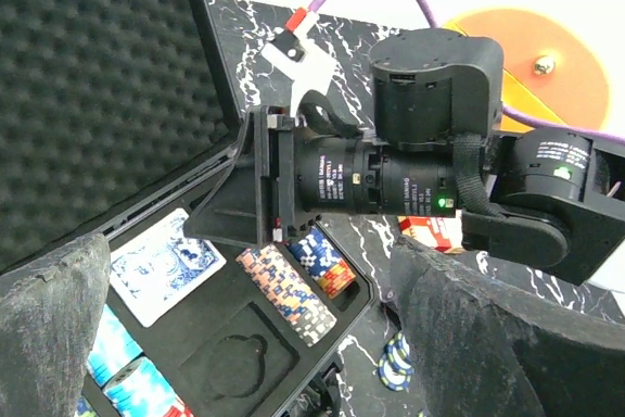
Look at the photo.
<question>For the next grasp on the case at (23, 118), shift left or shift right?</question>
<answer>Left.</answer>
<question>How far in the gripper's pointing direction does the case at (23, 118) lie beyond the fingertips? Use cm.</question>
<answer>Approximately 19.4 centimeters.</answer>
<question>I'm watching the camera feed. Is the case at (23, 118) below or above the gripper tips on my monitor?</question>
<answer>Above.</answer>
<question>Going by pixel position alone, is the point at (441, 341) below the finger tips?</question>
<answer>Yes.</answer>
